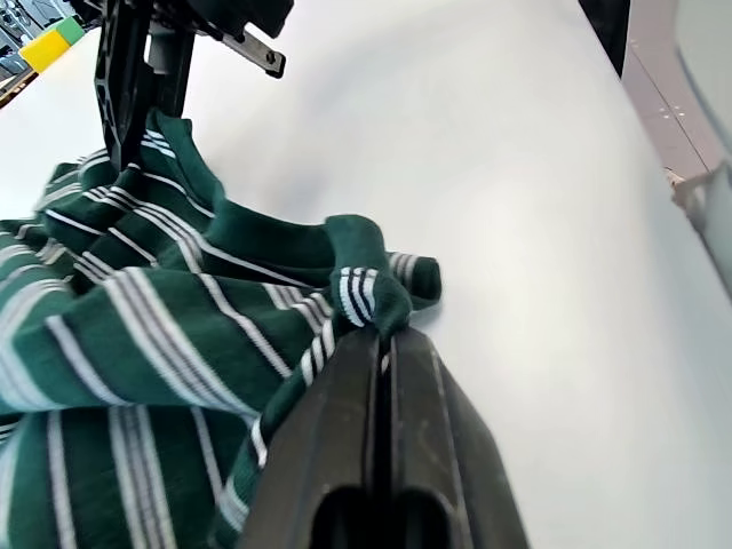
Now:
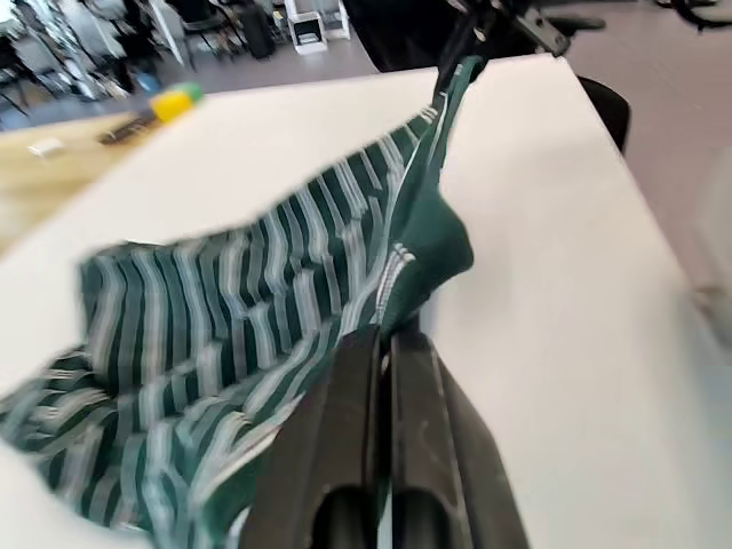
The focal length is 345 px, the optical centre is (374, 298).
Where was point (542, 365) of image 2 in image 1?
hidden
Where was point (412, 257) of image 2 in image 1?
moved
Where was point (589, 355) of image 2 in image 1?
[473, 315]
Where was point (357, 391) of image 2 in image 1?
on the gripper
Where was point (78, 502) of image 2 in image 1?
out of view
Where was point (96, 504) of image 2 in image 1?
out of view
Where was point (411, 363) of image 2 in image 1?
on the gripper
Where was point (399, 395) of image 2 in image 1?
on the gripper
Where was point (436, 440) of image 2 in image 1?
on the gripper
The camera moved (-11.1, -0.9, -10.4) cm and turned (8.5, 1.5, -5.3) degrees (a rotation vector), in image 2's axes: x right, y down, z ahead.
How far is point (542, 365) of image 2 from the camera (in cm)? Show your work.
In image 1: hidden, so can't triangulate
Estimated depth ≈ 23.0 cm
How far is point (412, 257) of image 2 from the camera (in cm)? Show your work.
In image 1: it moved, so can't triangulate
Estimated depth ≈ 9.0 cm
